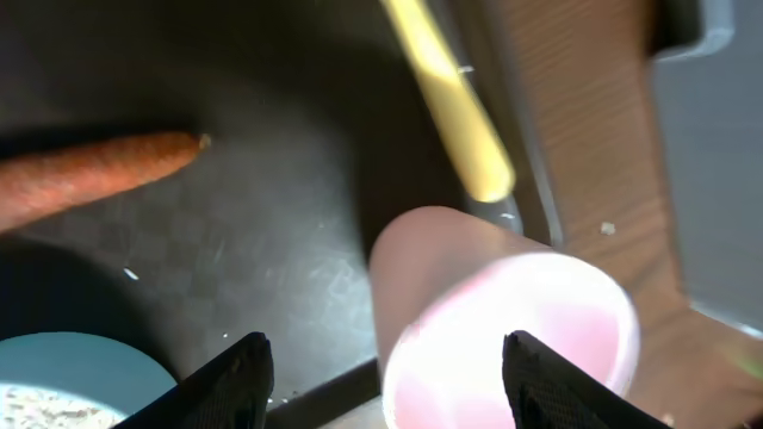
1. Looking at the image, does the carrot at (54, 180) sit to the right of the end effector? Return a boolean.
false
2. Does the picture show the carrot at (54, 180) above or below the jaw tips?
above
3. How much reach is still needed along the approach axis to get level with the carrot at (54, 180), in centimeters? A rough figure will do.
5 centimeters
